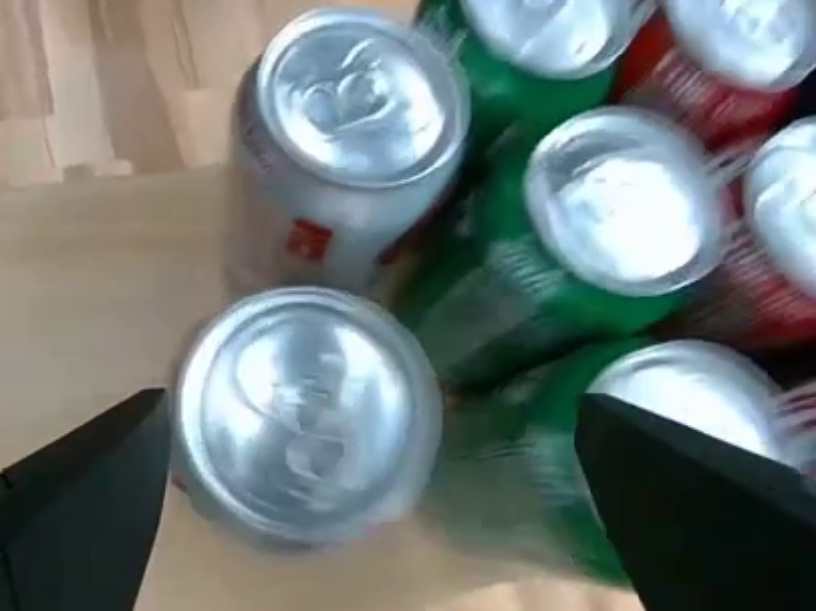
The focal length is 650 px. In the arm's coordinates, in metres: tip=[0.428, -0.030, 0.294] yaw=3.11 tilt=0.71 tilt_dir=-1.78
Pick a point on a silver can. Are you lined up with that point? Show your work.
Silver can: at (307, 416)
Spot straight below the gripper: (353, 443)
Offset right in the image ~ -0.010 m
Offset up in the image ~ 0.006 m
Image right, in the arm's axes = (cos(yaw), sin(yaw)) = (cos(3.11), sin(3.11)) = (-1.000, 0.032)
Image up, in the arm's axes = (-sin(yaw), cos(yaw)) = (-0.032, -1.000)
Move = offset right * image right + offset up * image up = -0.010 * (-1.000, 0.032) + 0.006 * (-0.032, -1.000) = (0.010, -0.006) m
Target = tip + move = (0.428, -0.030) + (0.010, -0.006) = (0.438, -0.036) m
Length of the move = sqrt(0.010**2 + (-0.006)**2) = 0.012 m
Lined up (within 0.02 m)? 0.012 < 0.02, so yes
